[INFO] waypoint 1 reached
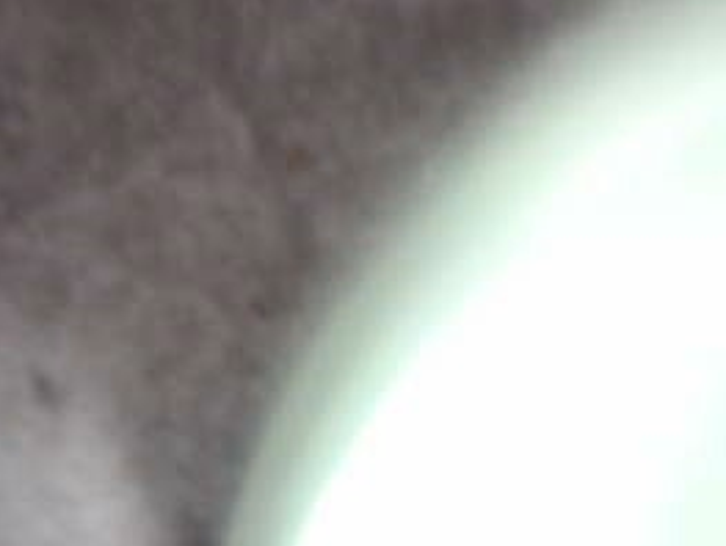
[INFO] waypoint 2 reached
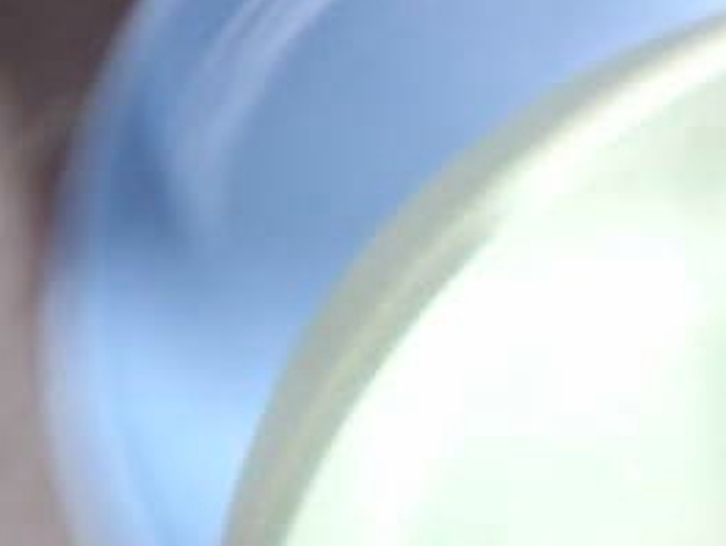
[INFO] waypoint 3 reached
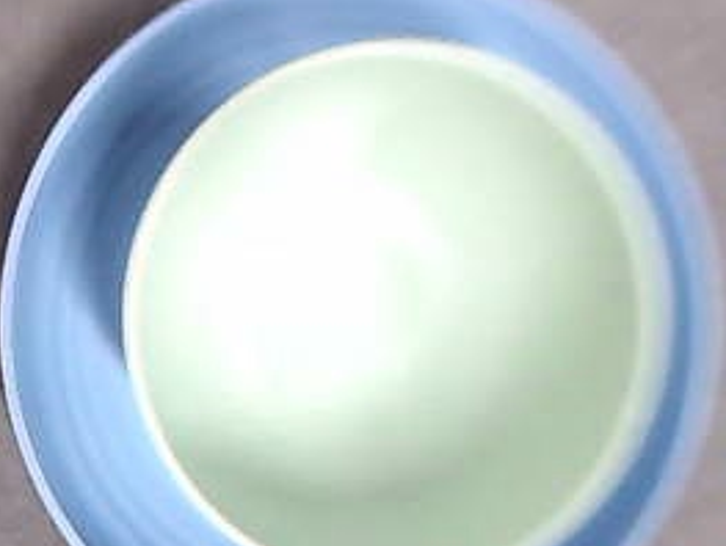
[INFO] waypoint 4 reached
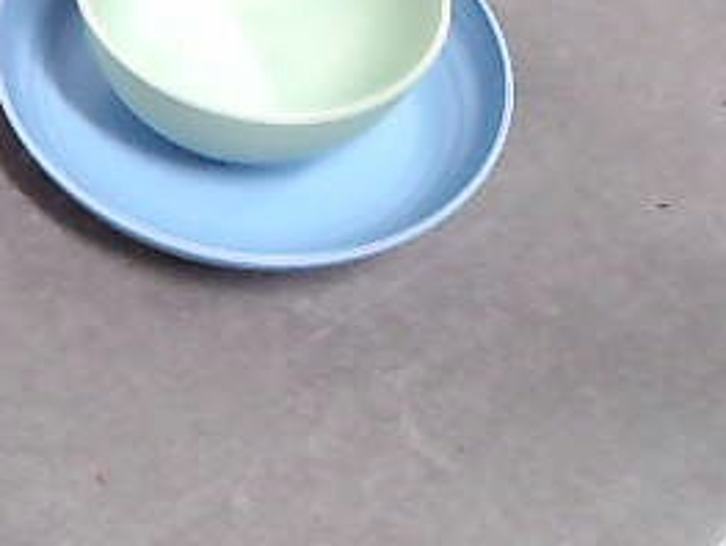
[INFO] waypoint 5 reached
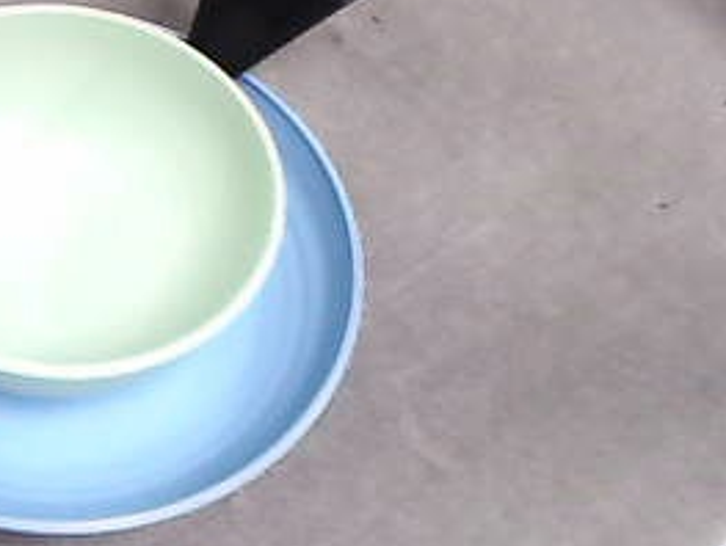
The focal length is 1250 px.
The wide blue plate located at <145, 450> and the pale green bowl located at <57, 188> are 0.11 m apart.
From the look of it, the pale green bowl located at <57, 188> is 0.44 m from the camera.
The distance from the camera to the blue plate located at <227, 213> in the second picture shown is 0.23 m.
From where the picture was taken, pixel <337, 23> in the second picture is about 0.23 m away.
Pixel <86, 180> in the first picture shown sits 0.15 m from the camera.
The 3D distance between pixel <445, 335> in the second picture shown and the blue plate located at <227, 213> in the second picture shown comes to 0.09 m.
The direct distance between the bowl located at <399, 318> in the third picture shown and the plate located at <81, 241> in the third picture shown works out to 0.10 m.
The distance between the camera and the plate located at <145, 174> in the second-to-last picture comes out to 0.47 m.
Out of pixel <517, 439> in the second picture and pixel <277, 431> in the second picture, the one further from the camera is pixel <517, 439> in the second picture.
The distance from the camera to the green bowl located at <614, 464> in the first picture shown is 0.16 m.
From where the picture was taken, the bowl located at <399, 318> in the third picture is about 0.37 m away.
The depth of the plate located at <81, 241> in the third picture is 0.33 m.
